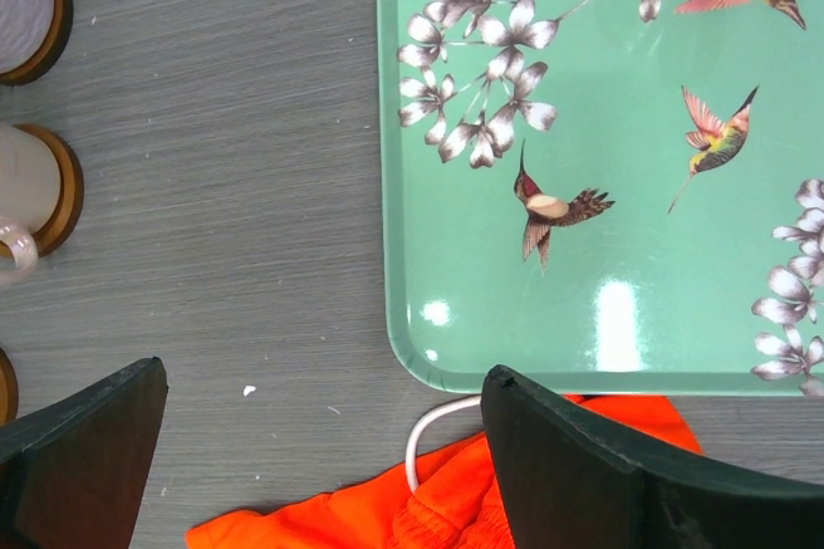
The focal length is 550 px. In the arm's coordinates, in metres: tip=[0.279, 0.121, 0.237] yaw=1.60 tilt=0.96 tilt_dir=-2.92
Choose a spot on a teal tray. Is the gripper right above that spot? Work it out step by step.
Teal tray: at (705, 298)
Where the gripper would land: (412, 353)
Gap right in the picture: about 0.173 m
Gap up in the picture: about 0.033 m
Picture right, in the arm's axes = (cos(yaw), sin(yaw)) = (cos(1.60), sin(1.60)) = (-0.029, 1.000)
Picture up, in the arm's axes = (-sin(yaw), cos(yaw)) = (-1.000, -0.029)
Move = gap right * picture right + gap up * picture up = 0.173 * (-0.029, 1.000) + 0.033 * (-1.000, -0.029) = (-0.038, 0.172) m
Goal = tip + move = (0.279, 0.121) + (-0.038, 0.172) = (0.241, 0.293) m
Length of the move = sqrt((-0.038)^2 + 0.172^2) = 0.176 m
Lined up (within 0.02 m)? 0.176 >= 0.02, so no
